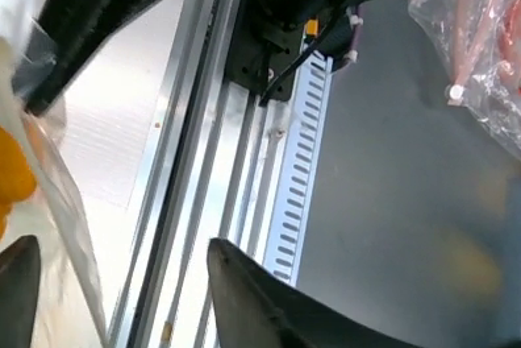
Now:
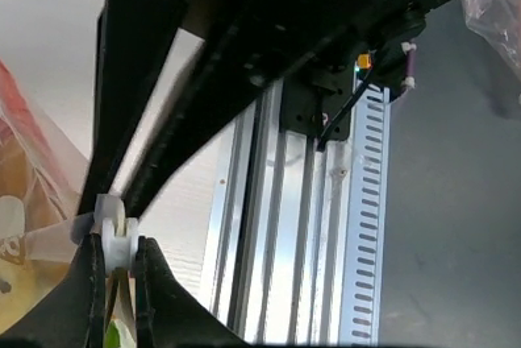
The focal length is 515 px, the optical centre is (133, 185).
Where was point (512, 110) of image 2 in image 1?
[437, 101]
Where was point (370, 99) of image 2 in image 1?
[313, 66]
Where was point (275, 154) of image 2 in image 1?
[216, 105]
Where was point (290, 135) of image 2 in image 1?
[233, 87]
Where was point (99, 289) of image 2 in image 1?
on the gripper
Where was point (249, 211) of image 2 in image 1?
[181, 160]
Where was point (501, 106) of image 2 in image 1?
[428, 96]
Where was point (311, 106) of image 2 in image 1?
[258, 59]
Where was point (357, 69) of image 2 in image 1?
[305, 33]
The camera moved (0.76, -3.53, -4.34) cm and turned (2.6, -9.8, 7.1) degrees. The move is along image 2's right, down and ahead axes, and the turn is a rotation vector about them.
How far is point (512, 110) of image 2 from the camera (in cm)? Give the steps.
Same point in image 1: (437, 101)
Lens distortion: too large to triangulate
Depth by eye ~ 55.8 cm
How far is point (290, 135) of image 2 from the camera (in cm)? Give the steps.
Same point in image 1: (233, 87)
Lens distortion: small
Corrected for the turn = (233, 87) rotated by (-2.6, 9.8, -7.1) degrees = (315, 89)
Shift in y = 89 - 135 = -46 px
Pixels from centre = 89 - 185 = -96 px
Depth = (focal length * move down - pixels from centre * move ahead) / shift = (515 * (-3.53) - (-96) * (-4.34)) / (-46) = (-1817.95 - 416.64) / (-46) = -2234.59 / (-46) = 48.6 cm
